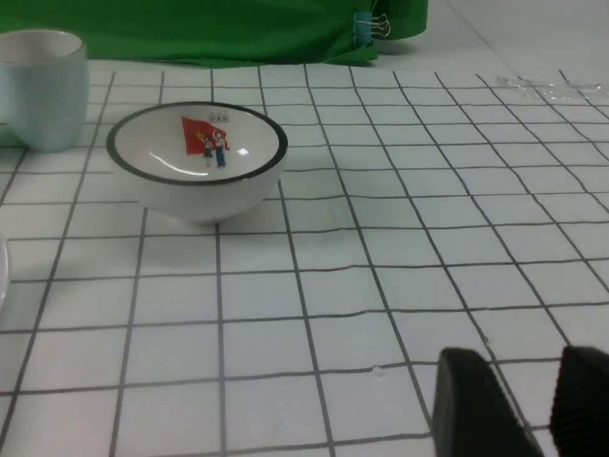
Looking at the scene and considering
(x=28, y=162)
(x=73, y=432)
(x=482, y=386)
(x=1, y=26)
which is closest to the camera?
(x=482, y=386)

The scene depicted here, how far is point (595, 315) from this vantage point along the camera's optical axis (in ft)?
1.116

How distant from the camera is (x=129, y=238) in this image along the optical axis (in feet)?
1.174

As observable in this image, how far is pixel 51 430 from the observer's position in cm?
25.0

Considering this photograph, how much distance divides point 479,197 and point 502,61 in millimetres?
303

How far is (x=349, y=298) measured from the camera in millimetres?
332

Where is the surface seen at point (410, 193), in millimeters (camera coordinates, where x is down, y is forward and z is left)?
(-26, 427, -79)

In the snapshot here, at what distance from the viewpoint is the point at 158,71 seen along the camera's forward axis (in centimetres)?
56.0

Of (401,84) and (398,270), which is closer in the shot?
(398,270)

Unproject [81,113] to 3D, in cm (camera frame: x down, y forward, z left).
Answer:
(-8.5, 42.9, 16.6)

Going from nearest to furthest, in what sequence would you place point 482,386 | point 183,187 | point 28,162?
point 482,386 → point 183,187 → point 28,162

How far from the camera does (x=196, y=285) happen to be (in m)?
0.329

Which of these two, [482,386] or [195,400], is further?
[195,400]

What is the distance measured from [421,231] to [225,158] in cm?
14.6

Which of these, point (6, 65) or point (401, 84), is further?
point (401, 84)

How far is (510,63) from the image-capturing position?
65.9 cm

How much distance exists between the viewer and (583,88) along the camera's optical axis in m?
0.620

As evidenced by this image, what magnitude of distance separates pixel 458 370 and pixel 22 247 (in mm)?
308

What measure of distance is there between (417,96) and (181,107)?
25.9 cm

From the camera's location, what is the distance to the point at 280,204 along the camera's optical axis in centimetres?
40.2

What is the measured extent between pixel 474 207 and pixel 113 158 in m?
0.251

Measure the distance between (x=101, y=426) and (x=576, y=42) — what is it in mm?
734

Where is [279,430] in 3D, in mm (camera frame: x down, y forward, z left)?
(91, 260, 11)
